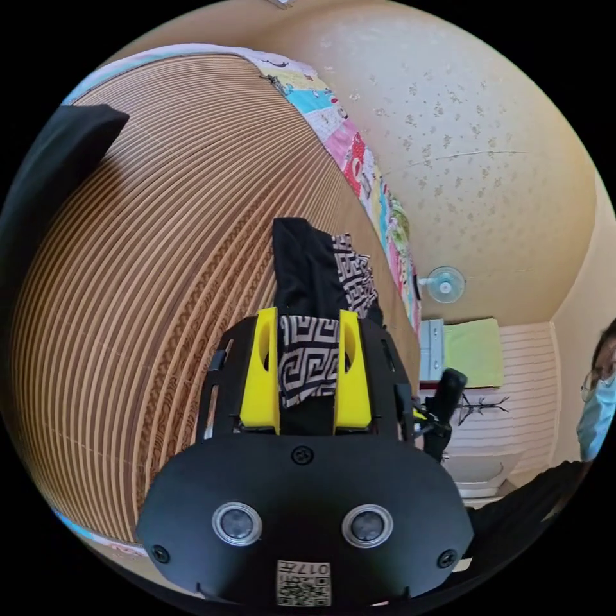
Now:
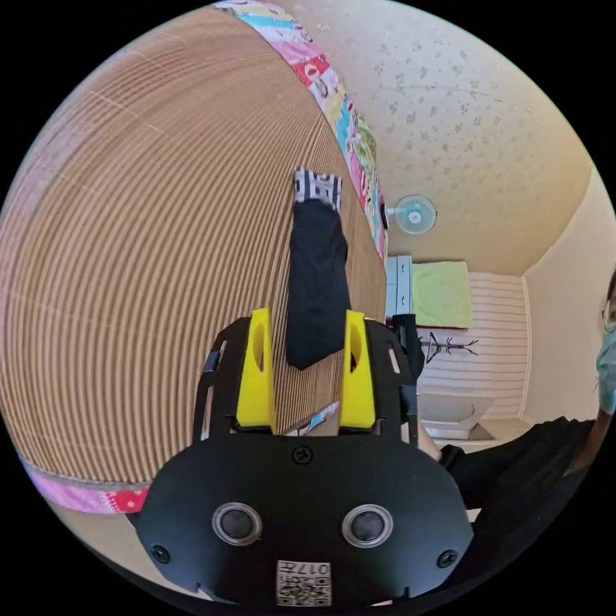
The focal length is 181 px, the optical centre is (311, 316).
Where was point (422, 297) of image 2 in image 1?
[454, 359]
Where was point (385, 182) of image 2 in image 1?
[417, 256]
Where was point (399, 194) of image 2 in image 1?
[430, 267]
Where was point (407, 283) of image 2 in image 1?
[440, 346]
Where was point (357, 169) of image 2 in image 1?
[395, 256]
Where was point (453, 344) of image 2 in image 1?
[485, 403]
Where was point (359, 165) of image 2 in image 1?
[395, 251]
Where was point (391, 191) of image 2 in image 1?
[423, 263]
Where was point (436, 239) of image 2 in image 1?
[466, 301]
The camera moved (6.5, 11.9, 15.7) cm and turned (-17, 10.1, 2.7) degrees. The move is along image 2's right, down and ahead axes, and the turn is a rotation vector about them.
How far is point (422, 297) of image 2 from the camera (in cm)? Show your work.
Same point in image 1: (454, 359)
Lens distortion: too large to triangulate
Depth by eye ≈ 225.3 cm
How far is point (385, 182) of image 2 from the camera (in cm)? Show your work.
Same point in image 1: (417, 256)
Lens distortion: too large to triangulate
Depth by eye ≈ 127.7 cm
